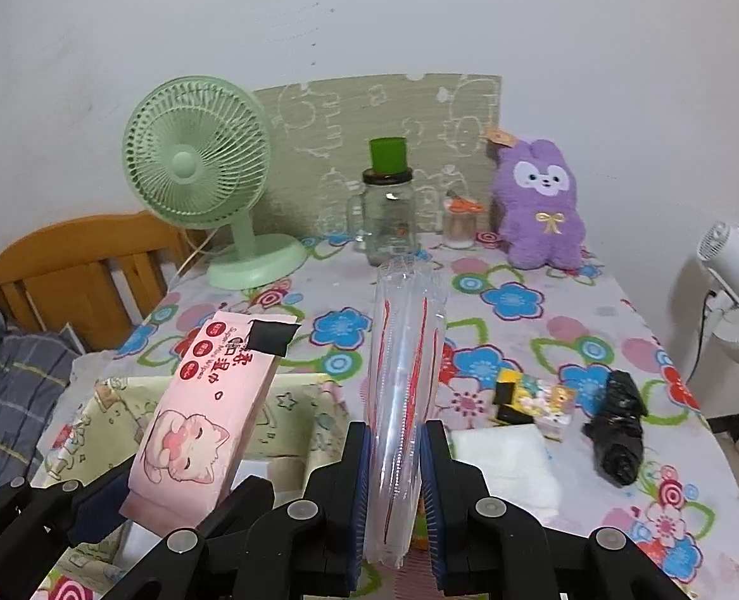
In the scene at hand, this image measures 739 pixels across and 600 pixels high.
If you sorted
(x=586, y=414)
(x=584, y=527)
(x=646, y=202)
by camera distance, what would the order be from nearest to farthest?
(x=584, y=527)
(x=586, y=414)
(x=646, y=202)

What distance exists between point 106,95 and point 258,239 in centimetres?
47.2

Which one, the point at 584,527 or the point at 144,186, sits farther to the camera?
the point at 144,186

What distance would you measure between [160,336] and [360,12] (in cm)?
57.5

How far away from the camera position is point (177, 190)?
0.448m

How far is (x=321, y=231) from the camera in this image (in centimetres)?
71.9

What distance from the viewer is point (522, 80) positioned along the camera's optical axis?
53.4cm

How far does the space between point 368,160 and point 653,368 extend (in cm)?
53.3

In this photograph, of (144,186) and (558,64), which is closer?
(144,186)

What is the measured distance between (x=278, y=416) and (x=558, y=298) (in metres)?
0.390

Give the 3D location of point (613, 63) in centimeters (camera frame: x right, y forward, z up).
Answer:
(40.5, 48.1, 42.1)

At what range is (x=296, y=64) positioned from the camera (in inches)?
22.03

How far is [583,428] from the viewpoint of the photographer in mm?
289

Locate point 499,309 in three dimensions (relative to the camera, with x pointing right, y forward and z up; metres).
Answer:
(0.160, 0.463, -0.010)

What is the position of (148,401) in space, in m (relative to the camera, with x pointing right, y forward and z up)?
(-0.175, 0.264, -0.075)

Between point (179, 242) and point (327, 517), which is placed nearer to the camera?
point (327, 517)

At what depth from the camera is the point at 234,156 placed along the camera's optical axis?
43.9 centimetres

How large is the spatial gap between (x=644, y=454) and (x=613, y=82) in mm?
599

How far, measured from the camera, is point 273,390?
0.247 m

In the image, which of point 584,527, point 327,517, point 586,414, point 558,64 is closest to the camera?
point 327,517

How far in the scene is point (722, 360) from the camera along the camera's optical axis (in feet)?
2.526

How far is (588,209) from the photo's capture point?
630mm

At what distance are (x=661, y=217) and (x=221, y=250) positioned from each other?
0.874 meters
